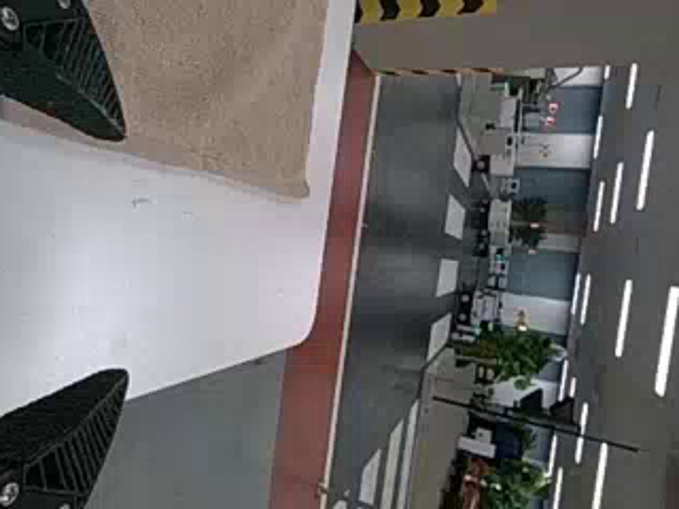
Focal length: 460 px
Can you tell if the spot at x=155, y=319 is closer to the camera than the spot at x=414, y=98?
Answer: Yes.
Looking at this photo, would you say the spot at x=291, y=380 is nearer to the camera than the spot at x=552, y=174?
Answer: Yes.
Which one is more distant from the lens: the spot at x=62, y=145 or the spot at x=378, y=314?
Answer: The spot at x=378, y=314.
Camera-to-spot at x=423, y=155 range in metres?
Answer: Approx. 4.87 m.
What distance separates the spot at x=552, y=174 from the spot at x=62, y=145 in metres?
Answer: Approx. 15.33 m.
